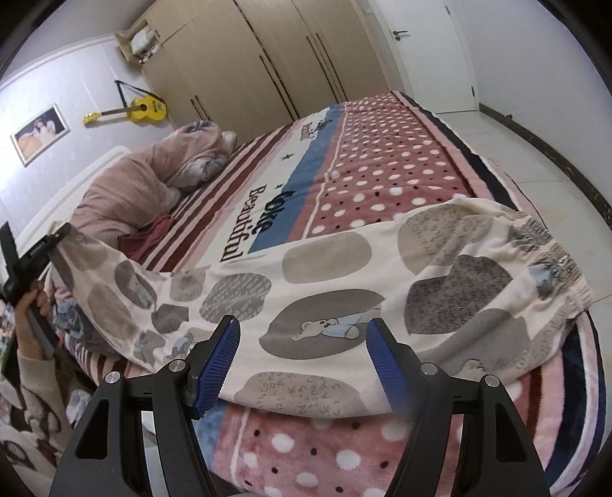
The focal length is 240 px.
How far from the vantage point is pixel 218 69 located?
1.512 meters

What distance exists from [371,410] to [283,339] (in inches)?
4.38

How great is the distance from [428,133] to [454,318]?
0.495 meters

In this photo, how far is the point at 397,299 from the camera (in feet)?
0.601

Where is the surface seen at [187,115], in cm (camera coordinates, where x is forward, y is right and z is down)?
(191.3, -118.2, -151.3)

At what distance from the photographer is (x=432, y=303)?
0.162 metres

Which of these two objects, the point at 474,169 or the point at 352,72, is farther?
the point at 352,72

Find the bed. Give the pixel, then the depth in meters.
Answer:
(382,152), 0.438 meters

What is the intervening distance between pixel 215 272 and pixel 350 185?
0.274 m

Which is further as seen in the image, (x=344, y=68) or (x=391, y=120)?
(x=344, y=68)

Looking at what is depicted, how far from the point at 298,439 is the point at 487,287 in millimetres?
199

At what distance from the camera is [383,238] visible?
0.244 metres

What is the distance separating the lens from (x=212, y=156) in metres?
1.022

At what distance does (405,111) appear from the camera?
2.081 ft

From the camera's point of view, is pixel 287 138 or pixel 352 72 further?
pixel 352 72

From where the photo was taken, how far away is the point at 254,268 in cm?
32.1

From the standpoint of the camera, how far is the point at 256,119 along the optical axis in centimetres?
187.6

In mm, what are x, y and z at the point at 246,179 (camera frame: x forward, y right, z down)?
(721, -177, -260)
